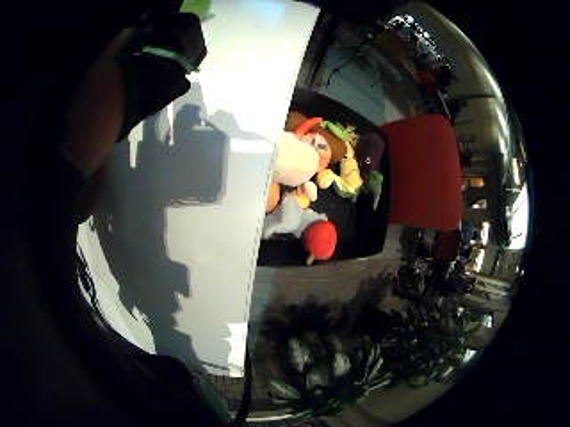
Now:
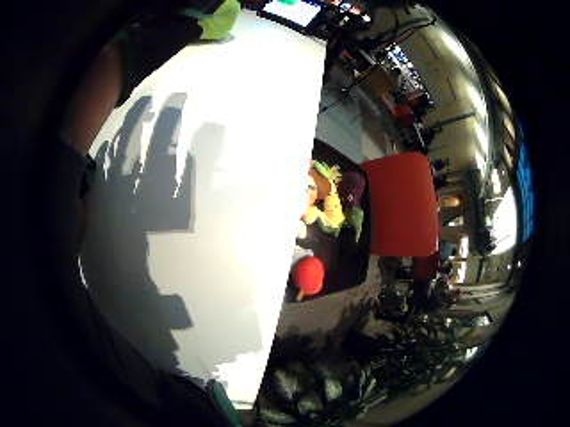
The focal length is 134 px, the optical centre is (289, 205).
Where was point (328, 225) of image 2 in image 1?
[344, 189]
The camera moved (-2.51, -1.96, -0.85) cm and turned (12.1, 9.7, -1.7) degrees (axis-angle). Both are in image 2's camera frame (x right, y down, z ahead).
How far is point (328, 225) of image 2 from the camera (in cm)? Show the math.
Match in image 1: (344, 189)
Lens distortion: small
With the camera's turn undone = (344, 189) rotated by (-12.1, -9.7, 1.7) degrees = (319, 219)
Parallax in x = 319 - 328 = -9 px, too small to triangulate
Estimated depth: about 39.9 cm
